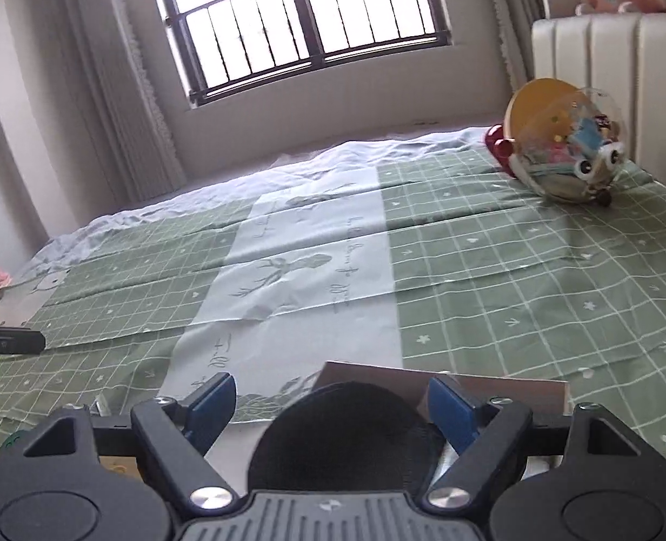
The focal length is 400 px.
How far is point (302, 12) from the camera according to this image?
1.79m

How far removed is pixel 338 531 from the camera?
48mm

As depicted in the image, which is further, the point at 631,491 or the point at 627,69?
the point at 627,69

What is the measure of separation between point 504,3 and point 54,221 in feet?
7.75

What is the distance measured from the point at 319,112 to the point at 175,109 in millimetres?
803

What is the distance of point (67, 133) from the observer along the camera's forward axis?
178.6cm

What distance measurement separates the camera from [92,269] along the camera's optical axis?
916mm

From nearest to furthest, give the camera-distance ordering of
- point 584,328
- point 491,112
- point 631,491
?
point 631,491 → point 584,328 → point 491,112

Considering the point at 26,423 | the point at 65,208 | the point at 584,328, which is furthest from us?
the point at 65,208

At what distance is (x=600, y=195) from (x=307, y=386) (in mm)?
545

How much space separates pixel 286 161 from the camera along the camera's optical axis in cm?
179.7

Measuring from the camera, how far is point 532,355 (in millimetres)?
360

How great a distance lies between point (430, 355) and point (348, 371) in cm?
11.9

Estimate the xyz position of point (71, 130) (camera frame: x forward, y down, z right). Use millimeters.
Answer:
(1822, -799, -1464)

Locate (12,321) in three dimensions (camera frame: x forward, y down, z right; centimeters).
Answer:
(77.9, 12.3, -81.3)

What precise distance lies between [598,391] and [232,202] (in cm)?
96.2

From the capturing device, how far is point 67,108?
1789 mm

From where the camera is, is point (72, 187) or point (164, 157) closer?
point (72, 187)

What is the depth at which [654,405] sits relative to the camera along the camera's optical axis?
256mm

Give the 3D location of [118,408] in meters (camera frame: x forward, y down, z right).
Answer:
(0.444, 0.176, -0.276)

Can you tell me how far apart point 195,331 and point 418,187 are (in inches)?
20.28

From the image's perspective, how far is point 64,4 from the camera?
1550 millimetres

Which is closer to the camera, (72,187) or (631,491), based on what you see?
(631,491)
